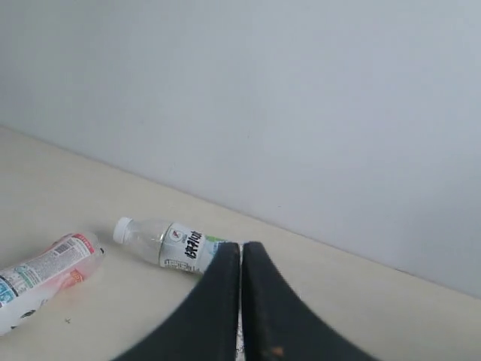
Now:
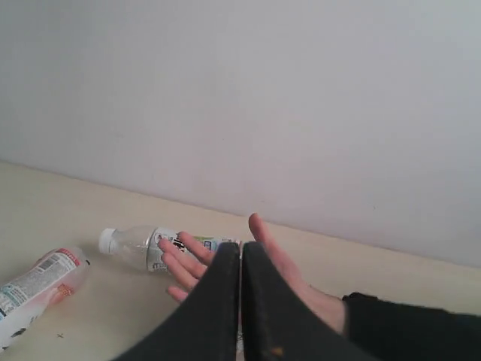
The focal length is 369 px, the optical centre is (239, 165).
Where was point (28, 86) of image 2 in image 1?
[60, 67]
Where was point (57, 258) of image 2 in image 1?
[73, 243]
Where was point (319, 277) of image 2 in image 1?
[329, 292]
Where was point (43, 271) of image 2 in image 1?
[58, 254]
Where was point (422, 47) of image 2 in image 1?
[464, 70]
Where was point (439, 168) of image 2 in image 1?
[466, 196]
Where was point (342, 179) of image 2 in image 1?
[364, 195]
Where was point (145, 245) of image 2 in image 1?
[159, 239]
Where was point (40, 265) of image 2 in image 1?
[55, 249]
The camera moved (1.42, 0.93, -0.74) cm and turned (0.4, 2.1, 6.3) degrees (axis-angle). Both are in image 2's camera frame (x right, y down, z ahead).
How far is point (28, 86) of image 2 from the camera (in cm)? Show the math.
Match in image 1: (60, 67)
Lens distortion: small
With the camera's turn undone = (60, 67) rotated by (-0.4, -2.1, -6.3) degrees = (34, 89)
Shift in x = 34 - 28 = 6 px, too small to triangulate
Depth ~ 80.0 cm
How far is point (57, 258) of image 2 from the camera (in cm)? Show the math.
Match in image 1: (73, 243)
Lens distortion: small
With the camera's turn undone = (73, 243) rotated by (-0.4, -2.1, -6.3) degrees = (66, 266)
Shift in x = 66 - 57 = 9 px, too small to triangulate
Depth ~ 48.9 cm
